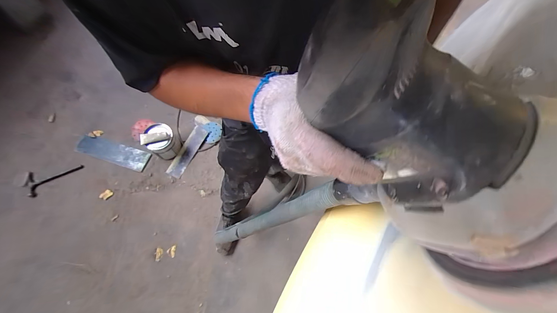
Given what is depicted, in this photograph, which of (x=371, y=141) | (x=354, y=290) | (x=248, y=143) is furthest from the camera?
(x=248, y=143)

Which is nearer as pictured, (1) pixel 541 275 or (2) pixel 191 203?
(1) pixel 541 275

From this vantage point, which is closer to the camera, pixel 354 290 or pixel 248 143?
pixel 354 290

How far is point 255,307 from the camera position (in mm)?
926

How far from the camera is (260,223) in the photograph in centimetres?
48.6

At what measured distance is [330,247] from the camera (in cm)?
34.6

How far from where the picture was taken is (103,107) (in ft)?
3.759

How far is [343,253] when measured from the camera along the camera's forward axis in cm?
32.4

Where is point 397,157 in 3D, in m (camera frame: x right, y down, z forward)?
(0.067, 0.000, 0.137)

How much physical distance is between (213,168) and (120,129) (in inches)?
19.18

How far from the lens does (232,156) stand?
604mm

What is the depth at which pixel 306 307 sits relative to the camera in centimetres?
30.8

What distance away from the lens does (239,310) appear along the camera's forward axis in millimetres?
928

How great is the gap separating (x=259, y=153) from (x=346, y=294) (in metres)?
0.339

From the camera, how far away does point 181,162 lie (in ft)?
3.743

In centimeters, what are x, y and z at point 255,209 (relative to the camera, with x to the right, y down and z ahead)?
(-9.8, 22.7, 103.1)

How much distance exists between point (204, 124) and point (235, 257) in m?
0.665

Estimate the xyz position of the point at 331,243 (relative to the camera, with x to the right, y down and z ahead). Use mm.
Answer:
(76, 125, 349)

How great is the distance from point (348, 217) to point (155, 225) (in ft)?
3.095

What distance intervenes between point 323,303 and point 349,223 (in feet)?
0.355

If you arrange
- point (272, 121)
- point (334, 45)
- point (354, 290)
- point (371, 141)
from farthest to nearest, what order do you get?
point (354, 290) → point (272, 121) → point (371, 141) → point (334, 45)

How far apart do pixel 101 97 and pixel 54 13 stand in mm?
388

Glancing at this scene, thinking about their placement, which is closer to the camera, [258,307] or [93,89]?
[258,307]
